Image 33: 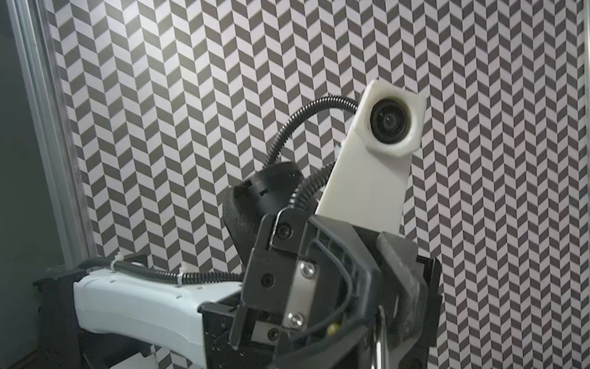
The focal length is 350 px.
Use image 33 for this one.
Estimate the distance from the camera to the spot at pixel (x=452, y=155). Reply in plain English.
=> Around 64.8 cm.
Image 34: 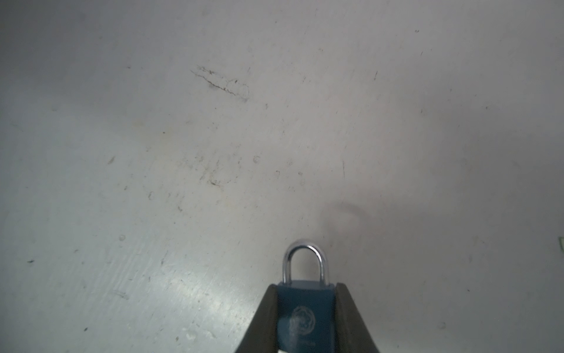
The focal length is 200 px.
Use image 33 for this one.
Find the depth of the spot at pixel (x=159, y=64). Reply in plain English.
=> Its depth is about 66.8 cm.
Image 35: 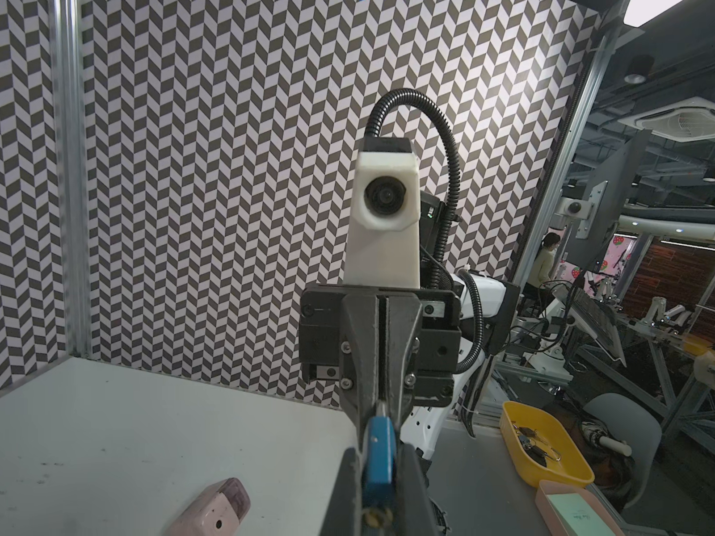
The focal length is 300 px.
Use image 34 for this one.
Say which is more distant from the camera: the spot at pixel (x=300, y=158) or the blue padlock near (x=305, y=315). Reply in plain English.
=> The spot at pixel (x=300, y=158) is farther.
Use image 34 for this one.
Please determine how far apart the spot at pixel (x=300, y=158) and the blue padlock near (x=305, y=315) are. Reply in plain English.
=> Close to 8.0 cm.
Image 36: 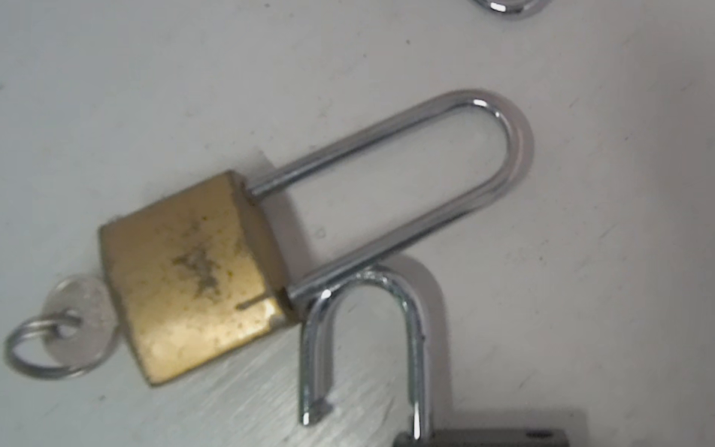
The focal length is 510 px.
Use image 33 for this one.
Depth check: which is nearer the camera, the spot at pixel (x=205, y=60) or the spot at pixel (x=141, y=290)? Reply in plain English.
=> That would be the spot at pixel (x=141, y=290).
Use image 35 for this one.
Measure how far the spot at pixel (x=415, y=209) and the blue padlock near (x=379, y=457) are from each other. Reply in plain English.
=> Best guess: 10.4 cm.
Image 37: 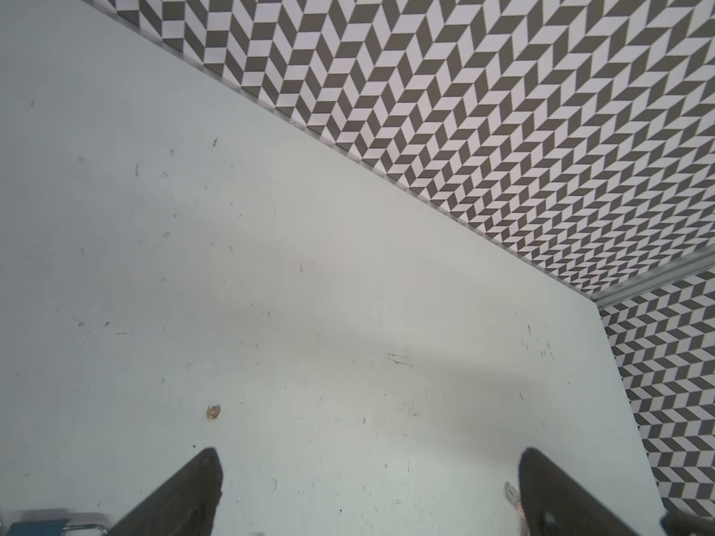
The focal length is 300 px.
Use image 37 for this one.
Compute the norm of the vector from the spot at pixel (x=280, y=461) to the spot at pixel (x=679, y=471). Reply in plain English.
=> My estimate is 79.0 cm.
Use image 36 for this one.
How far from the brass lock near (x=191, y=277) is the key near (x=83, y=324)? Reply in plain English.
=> Close to 3.0 cm.
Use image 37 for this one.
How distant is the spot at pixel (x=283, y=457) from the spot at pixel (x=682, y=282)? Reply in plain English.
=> roughly 88.5 cm
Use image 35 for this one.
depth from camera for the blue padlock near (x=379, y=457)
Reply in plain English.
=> Looks like 8.4 cm.
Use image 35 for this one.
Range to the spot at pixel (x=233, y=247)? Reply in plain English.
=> Roughly 72.5 cm.
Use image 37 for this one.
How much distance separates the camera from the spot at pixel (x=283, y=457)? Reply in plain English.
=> The spot at pixel (x=283, y=457) sits about 25.0 cm away.
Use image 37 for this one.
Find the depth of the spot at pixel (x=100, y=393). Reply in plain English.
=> That's 21.5 cm.
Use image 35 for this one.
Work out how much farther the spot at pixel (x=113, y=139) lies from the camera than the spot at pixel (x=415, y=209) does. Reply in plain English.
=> About 51.7 cm further away.
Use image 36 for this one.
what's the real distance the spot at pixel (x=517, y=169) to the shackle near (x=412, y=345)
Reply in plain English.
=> Close to 3.9 cm.
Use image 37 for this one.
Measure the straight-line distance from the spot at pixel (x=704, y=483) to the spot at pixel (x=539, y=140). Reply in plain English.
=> Estimated: 66.7 cm.
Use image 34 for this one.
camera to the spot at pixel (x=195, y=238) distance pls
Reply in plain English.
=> Depth: 12.3 cm.
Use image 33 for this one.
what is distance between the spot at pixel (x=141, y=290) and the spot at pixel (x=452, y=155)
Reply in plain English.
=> Roughly 55.9 cm.
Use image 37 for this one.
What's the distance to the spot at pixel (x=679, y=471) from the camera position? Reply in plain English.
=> 54.0 cm or so.
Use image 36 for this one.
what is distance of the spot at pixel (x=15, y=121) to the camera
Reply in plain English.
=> About 12.8 cm from the camera.
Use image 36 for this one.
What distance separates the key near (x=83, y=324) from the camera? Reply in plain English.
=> The depth is 11.6 cm.
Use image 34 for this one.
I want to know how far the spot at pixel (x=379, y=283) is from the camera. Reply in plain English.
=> 11.8 cm or so.
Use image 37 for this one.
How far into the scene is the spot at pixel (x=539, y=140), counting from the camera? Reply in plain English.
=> Its depth is about 47.7 cm.
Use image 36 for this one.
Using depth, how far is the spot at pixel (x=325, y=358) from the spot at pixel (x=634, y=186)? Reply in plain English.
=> Best guess: 7.1 cm.
